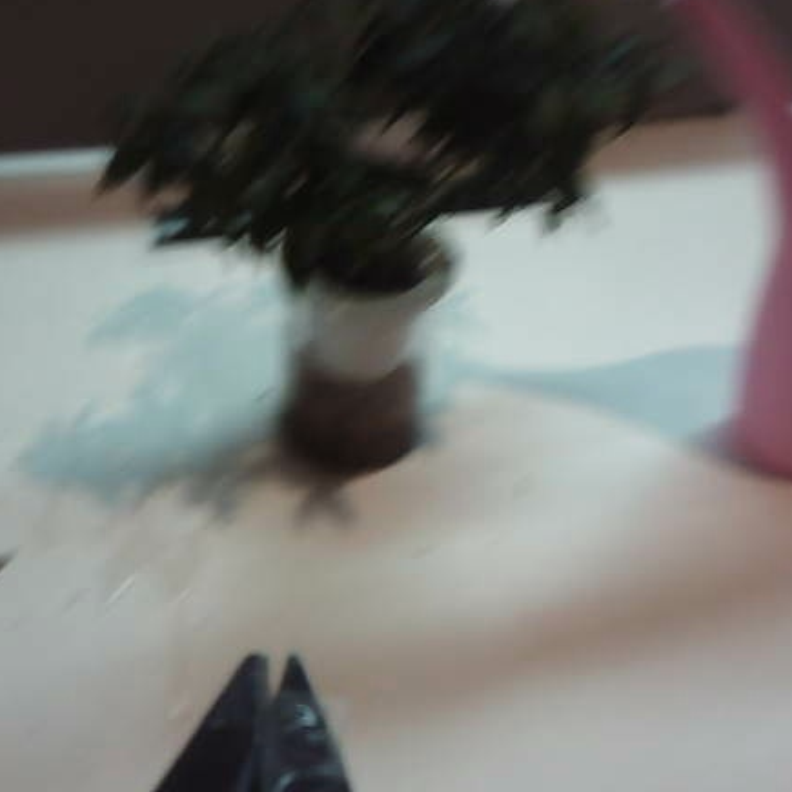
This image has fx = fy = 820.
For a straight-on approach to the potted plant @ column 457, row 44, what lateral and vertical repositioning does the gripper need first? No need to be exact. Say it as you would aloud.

Five centimetres to the right / three centimetres up

